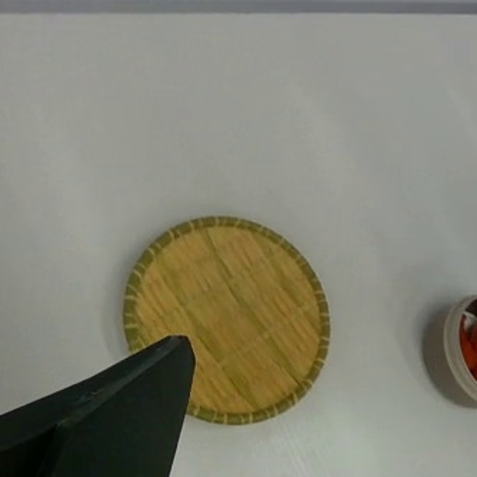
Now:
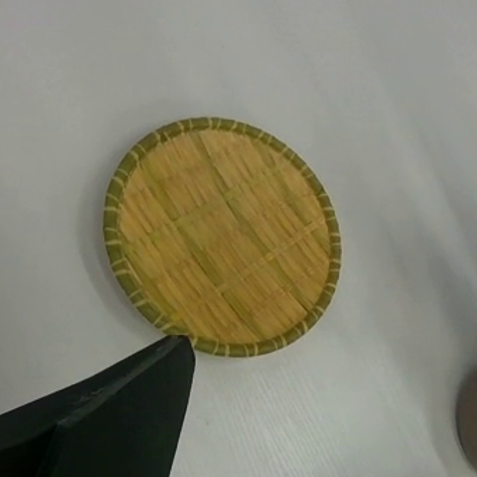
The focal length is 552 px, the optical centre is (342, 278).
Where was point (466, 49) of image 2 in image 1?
[452, 143]
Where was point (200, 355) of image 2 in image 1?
[200, 423]
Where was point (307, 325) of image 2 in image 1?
[297, 397]
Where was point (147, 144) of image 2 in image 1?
[162, 241]
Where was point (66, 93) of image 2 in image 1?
[98, 200]
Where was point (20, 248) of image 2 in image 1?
[54, 331]
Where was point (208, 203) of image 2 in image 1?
[214, 289]
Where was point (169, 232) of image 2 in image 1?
[179, 316]
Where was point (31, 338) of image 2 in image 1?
hidden
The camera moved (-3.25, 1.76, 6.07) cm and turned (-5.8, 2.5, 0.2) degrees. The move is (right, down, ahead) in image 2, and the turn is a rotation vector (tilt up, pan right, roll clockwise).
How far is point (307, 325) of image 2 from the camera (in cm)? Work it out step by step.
In image 1: (297, 397)
Lens distortion: small
Without the rotation = (297, 397) rotated by (5.8, -2.5, -0.2) degrees = (274, 340)
Shift in x = 274 - 307 = -33 px
Pixels from centre = 274 - 342 = -68 px
Depth = (focal length * move right - pixels from centre * move ahead) / shift = (552 * (-3.25) - (-68) * 6.07) / (-33) = (-1794 - (-412.76)) / (-33) = -1381.24 / (-33) = 41.9 cm
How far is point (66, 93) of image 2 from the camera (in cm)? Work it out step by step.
In image 1: (98, 200)
Lens distortion: small
Without the rotation = (98, 200) rotated by (5.8, -2.5, -0.2) degrees = (63, 141)
Shift in y = 141 - 93 = 48 px
Pixels from centre = 141 - 278 = -137 px
Depth = (focal length * move down - pixels from centre * move ahead) / shift = (552 * 1.76 - (-137) * 6.07) / 48 = (971.52 - (-831.59)) / 48 = 1803.11 / 48 = 37.6 cm
